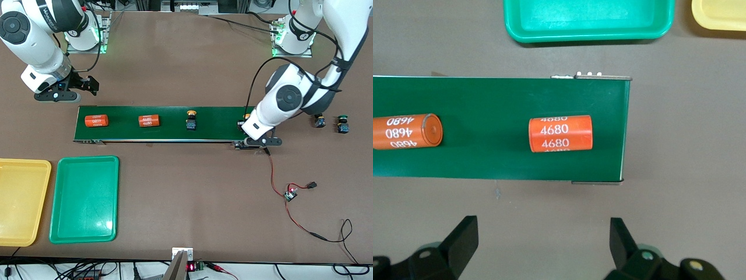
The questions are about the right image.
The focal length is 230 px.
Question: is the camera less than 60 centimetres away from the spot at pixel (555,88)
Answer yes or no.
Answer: Yes

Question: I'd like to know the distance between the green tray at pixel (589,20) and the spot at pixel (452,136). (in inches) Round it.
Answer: 11 inches

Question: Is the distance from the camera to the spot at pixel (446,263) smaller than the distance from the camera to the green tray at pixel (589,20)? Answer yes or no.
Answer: Yes

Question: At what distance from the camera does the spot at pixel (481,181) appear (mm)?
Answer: 418 millimetres

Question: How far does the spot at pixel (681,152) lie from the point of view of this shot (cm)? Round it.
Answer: 40 centimetres

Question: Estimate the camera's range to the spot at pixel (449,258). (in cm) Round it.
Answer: 11 centimetres

